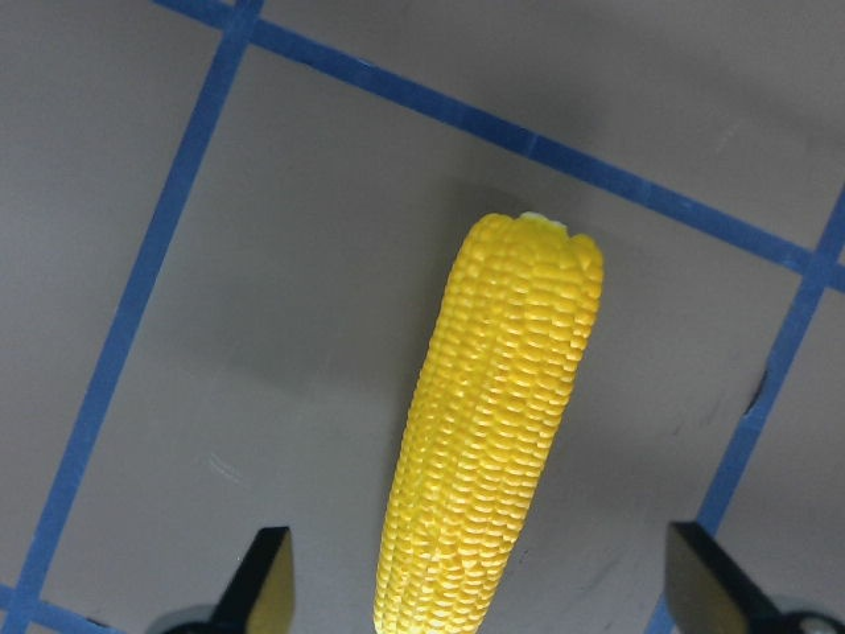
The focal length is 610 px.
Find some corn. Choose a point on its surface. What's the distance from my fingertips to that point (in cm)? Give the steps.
Where the fingertips would meet: at (473, 538), depth: about 16.0 cm
Corn: at (508, 398), depth: about 19.3 cm
Ahead = object depth - fingertip depth = 19.3 - 16.0 = 3.3 cm
Right of the fingertips: about 1.4 cm
Down from the fingertips: about -3.2 cm
Total distance = sqrt(ahead^2 + right^2 + down^2) = sqrt(3.3^2 + 1.4^2 + (-3.2)^2) = 4.8 cm
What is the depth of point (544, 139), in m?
0.229
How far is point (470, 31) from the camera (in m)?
0.226
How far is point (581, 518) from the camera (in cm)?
24.0
